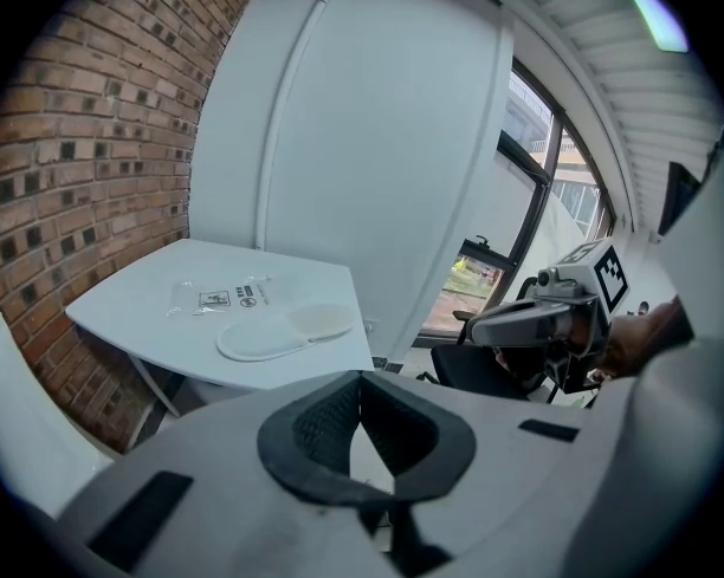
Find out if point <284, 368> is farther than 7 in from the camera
yes
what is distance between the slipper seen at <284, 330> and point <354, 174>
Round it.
27 in
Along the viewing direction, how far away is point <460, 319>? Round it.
38 in
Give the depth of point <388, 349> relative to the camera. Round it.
48 in
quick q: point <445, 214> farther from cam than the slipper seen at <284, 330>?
yes
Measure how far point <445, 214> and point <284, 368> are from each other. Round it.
36 in
